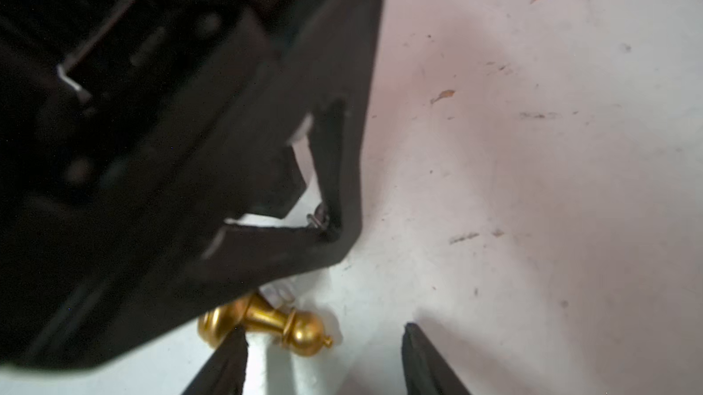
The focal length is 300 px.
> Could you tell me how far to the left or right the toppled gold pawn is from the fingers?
Left 1.1 cm.
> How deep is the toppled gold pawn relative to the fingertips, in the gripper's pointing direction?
0.7 cm.
